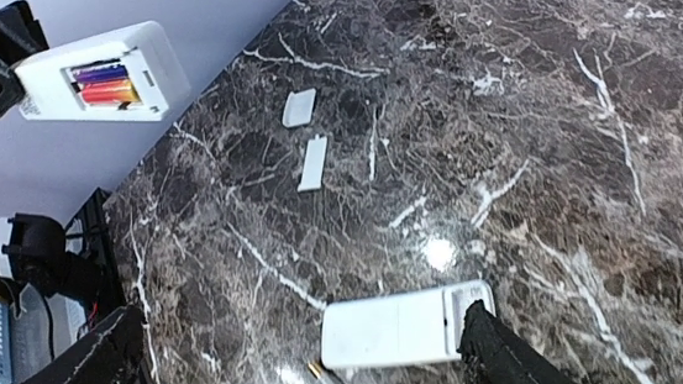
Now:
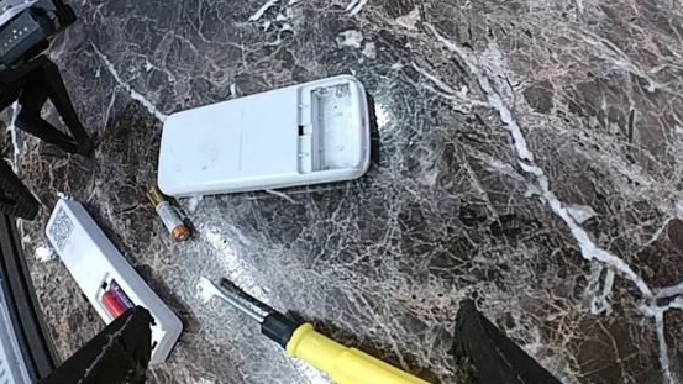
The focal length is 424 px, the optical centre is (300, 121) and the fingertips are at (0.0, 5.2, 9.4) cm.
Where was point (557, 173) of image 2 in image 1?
[627, 338]
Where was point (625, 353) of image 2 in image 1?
out of view
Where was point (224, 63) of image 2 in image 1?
[370, 262]
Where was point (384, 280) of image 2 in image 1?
out of view
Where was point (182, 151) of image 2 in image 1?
[344, 336]
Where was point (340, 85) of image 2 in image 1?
[474, 288]
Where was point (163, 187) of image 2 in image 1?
[327, 363]
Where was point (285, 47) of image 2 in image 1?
[424, 252]
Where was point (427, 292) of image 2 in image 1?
out of view
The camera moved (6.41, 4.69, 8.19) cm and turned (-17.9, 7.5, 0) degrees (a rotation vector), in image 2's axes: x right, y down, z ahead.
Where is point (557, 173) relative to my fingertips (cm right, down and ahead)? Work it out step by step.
Match in image 1: (627, 338)
Lens distortion: too large to triangulate
Depth ≈ 16.9 cm
Right of the camera ≈ 11.8 cm
Down from the camera ≈ 2.4 cm
From the fingertips = (right, down, depth) - fingertips = (11.8, 2.4, 16.9) - (0.0, 5.2, 9.4) = (11.8, -2.8, 7.5) cm
Between the fingers? no
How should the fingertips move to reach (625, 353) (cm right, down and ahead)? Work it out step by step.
Match in image 1: out of view, so can't triangulate
Depth ≈ 12.7 cm
Right of the camera ≈ 14.2 cm
Down from the camera ≈ 10.1 cm
From the fingertips = (right, down, depth) - fingertips = (14.2, 10.1, 12.7) - (0.0, 5.2, 9.4) = (14.2, 4.9, 3.3) cm
Between the fingers? no
